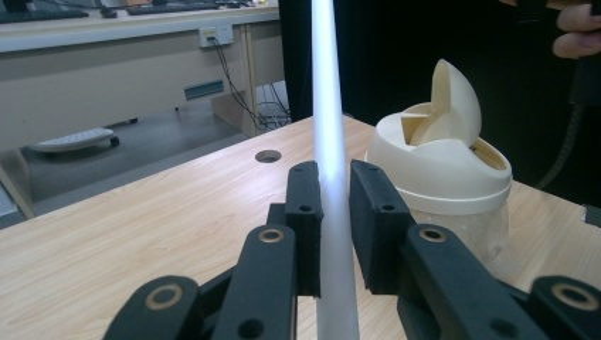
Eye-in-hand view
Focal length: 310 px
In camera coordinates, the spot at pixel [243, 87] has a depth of 66.7 in.
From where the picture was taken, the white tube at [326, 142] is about 4.8 in away.
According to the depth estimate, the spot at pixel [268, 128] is 78.6 in from the camera.
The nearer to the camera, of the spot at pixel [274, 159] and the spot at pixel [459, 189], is the spot at pixel [459, 189].
